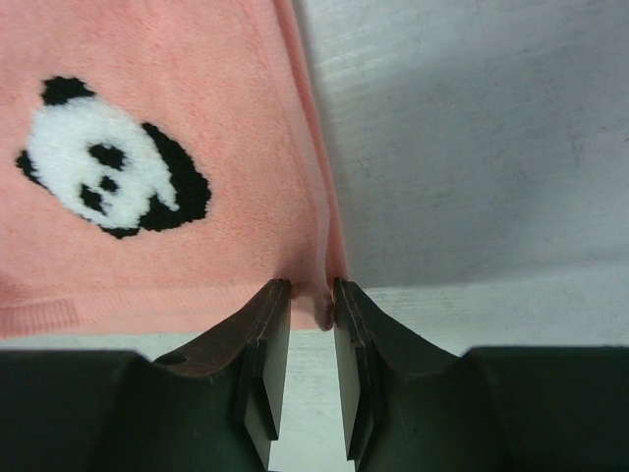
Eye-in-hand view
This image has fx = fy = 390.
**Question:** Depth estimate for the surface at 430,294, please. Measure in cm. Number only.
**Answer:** 14.9

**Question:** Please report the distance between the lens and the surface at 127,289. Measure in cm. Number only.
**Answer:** 17.2

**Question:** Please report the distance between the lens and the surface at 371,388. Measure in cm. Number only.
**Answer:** 7.0

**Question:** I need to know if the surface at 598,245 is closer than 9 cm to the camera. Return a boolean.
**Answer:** false

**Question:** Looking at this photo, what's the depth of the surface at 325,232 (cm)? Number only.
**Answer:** 13.2

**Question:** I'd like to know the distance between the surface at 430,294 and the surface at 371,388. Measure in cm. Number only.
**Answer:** 8.6

